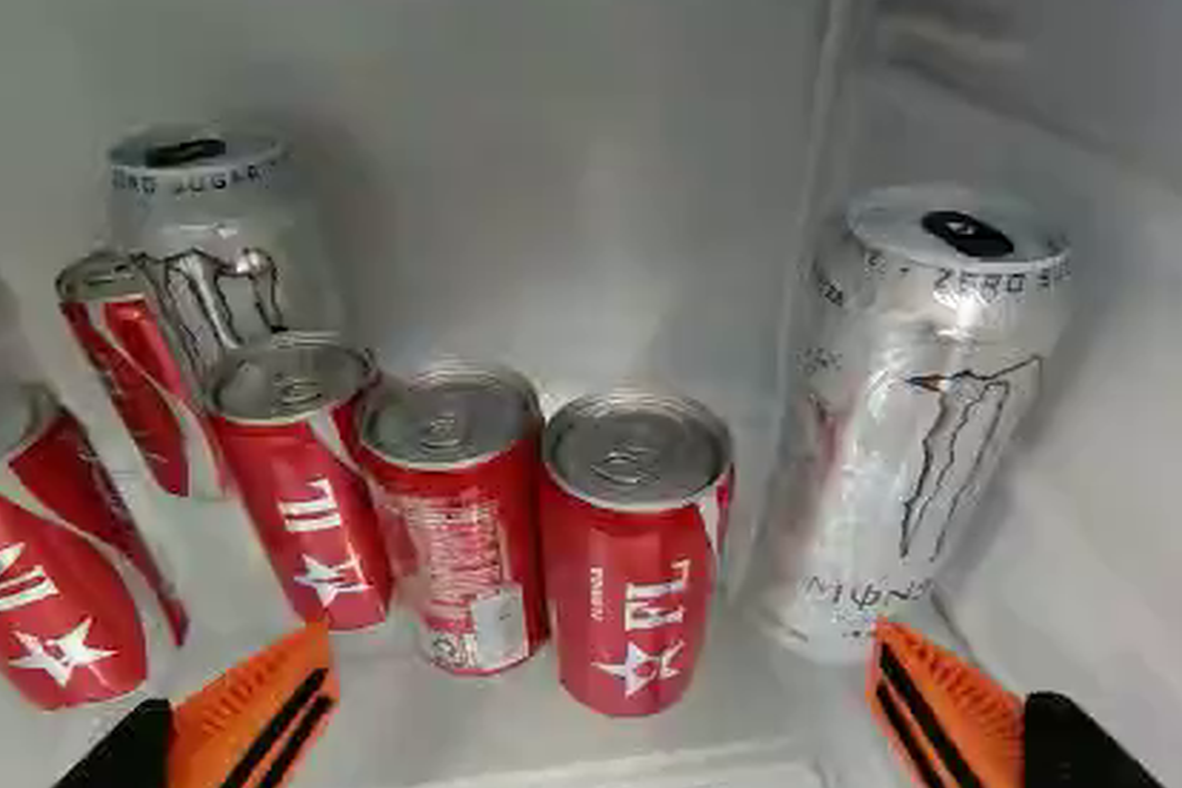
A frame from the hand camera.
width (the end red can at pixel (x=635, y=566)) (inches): 2.1
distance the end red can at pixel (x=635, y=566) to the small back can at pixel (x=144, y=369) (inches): 8.8
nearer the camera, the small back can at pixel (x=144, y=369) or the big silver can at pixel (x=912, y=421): big silver can
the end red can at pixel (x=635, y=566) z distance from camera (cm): 19.2
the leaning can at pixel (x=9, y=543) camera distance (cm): 19.5
